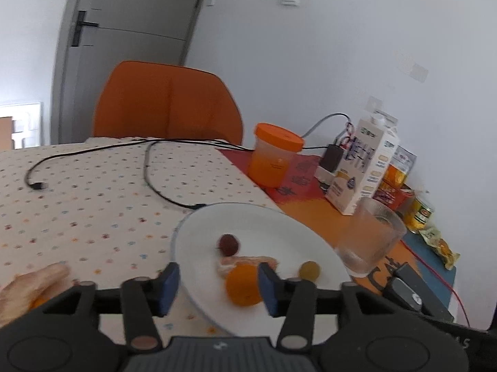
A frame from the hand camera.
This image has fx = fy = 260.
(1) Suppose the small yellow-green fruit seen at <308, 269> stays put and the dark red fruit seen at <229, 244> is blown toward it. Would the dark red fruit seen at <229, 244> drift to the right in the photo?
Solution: Yes.
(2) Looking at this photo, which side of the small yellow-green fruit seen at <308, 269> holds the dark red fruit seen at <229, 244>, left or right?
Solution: Left.
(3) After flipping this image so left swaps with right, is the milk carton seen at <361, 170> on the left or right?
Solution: Left.
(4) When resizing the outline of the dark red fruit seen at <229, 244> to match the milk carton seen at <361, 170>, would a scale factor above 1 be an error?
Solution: No.
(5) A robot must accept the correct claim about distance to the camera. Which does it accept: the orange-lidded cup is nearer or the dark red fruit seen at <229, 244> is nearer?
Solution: The dark red fruit is nearer.
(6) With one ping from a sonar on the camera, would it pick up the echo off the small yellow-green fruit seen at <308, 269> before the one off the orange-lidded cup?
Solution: Yes.
